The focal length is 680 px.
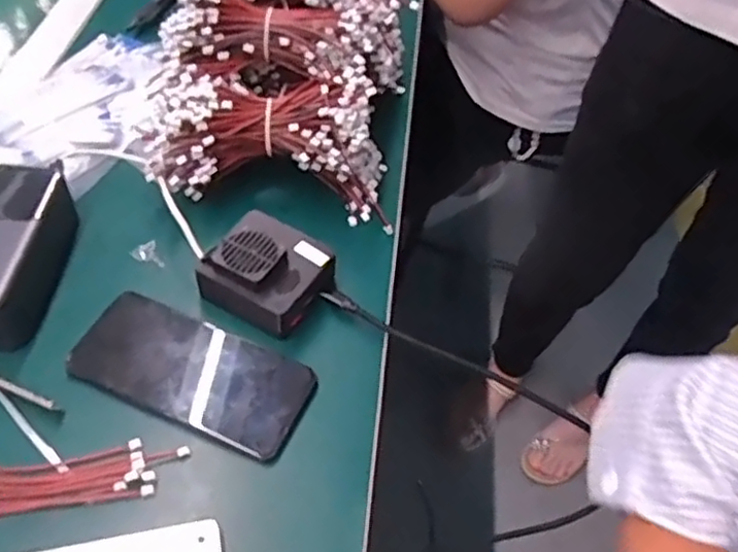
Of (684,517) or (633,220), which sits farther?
(633,220)

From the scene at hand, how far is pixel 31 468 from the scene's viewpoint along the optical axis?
0.407 m

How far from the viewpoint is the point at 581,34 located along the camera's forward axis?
828mm

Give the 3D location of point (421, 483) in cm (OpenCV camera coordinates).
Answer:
(8.5, 34.1, 111.4)

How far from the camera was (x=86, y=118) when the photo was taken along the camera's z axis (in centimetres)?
58.1

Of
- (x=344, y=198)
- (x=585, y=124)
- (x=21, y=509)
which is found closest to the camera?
(x=21, y=509)

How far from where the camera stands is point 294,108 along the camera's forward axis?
1.713 feet

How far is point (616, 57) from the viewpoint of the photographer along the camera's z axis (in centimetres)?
68.1

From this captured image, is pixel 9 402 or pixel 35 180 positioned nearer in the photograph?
pixel 9 402

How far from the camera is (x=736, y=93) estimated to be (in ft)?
2.011

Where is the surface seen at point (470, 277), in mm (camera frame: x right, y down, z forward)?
(201, 3, 1344)

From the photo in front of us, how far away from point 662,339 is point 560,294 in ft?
0.497

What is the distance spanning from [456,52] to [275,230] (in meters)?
0.578

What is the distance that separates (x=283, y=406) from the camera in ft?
1.438

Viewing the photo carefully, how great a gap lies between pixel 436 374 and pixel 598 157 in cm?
52.5

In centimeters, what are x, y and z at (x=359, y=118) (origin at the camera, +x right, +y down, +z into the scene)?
(-0.8, -12.2, 52.6)

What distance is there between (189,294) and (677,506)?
1.127 feet

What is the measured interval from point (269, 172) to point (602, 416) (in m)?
0.318

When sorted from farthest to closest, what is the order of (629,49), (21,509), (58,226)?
1. (629,49)
2. (58,226)
3. (21,509)

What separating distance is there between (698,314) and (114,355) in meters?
0.744

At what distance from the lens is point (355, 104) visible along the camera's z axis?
521 mm

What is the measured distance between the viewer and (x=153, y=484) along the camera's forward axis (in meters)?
0.407
